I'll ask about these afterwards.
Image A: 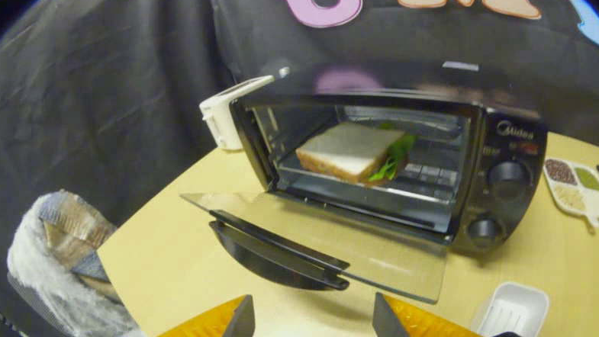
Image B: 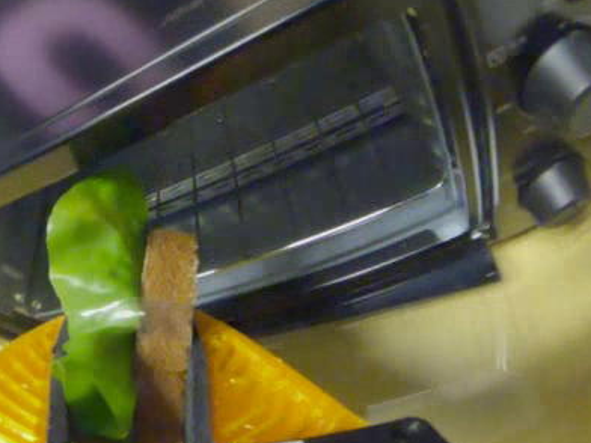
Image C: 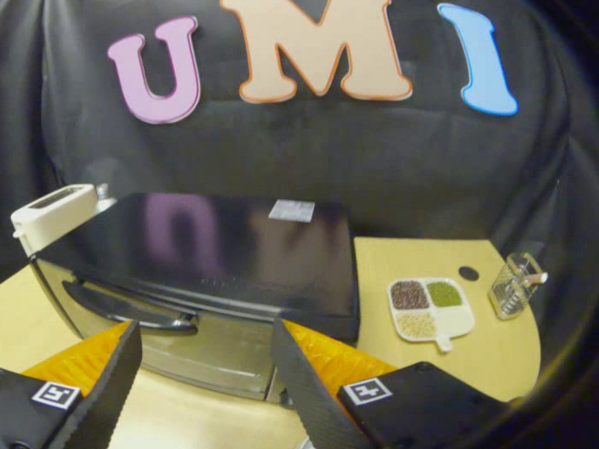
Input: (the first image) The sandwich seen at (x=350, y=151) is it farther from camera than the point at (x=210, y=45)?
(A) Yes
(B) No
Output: (B) No
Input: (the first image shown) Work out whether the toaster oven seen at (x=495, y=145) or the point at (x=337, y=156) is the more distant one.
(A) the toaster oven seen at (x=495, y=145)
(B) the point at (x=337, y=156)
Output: (B) the point at (x=337, y=156)
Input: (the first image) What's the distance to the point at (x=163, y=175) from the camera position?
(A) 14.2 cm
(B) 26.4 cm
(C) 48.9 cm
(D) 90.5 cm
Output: (D) 90.5 cm
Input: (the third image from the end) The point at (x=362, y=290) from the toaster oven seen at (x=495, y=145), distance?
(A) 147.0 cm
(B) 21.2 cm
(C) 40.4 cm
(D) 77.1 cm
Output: (B) 21.2 cm
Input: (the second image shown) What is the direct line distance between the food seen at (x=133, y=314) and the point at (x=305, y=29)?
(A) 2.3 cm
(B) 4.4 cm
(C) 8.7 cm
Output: (C) 8.7 cm
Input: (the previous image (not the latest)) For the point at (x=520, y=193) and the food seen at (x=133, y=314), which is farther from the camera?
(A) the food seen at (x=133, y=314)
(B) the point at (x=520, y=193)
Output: (B) the point at (x=520, y=193)
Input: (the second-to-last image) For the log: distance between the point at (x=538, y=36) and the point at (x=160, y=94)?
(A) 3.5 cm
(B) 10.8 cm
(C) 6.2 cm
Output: (B) 10.8 cm
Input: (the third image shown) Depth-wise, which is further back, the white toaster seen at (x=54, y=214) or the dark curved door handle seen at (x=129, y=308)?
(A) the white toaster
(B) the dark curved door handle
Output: (A) the white toaster
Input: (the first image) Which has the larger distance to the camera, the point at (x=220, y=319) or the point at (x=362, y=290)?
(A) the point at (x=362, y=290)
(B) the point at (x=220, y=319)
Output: (A) the point at (x=362, y=290)
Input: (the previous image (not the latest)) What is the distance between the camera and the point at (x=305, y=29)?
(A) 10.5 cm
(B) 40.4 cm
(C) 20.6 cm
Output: (A) 10.5 cm
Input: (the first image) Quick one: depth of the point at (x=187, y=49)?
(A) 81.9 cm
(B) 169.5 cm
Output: (A) 81.9 cm
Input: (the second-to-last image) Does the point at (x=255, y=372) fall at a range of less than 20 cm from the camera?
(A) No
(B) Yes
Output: (B) Yes
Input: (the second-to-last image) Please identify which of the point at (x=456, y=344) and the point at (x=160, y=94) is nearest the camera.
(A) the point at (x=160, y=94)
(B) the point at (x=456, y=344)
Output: (A) the point at (x=160, y=94)
